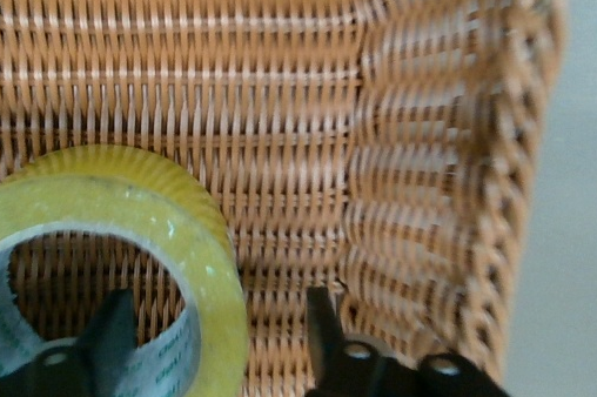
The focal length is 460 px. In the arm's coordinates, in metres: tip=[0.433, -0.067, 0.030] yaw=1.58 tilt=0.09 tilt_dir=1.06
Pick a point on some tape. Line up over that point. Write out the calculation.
Tape: pixel (59, 270)
Going straight down, the gripper lands at: (218, 308)
Error right in the picture ~ -0.067 m
Error up in the picture ~ 0.002 m
Picture right, in the arm's axes = (cos(yaw), sin(yaw)) = (cos(1.58), sin(1.58)) = (-0.009, 1.000)
Picture up, in the arm's axes = (-sin(yaw), cos(yaw)) = (-1.000, -0.009)
Move = error right * picture right + error up * picture up = -0.067 * (-0.009, 1.000) + 0.002 * (-1.000, -0.009) = (-0.001, -0.067) m
Goal = tip + move = (0.433, -0.067) + (-0.001, -0.067) = (0.432, -0.134) m
Length of the move = sqrt((-0.001)**2 + (-0.067)**2) = 0.067 m
Already lined up (within 0.02 m)? 0.067 >= 0.02, so no
